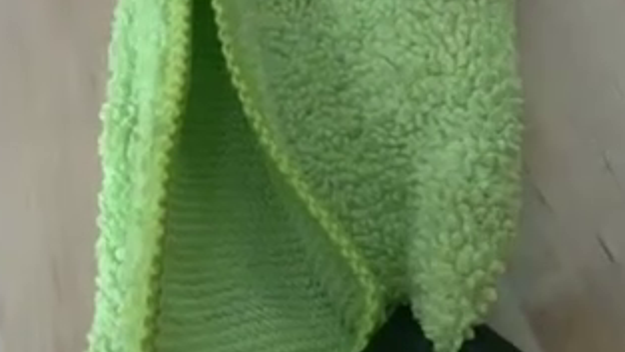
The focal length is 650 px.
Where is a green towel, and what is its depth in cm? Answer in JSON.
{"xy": [310, 149], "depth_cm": 11.2}
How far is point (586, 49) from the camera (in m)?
0.116
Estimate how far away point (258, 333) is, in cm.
10.8
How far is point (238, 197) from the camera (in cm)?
11.2
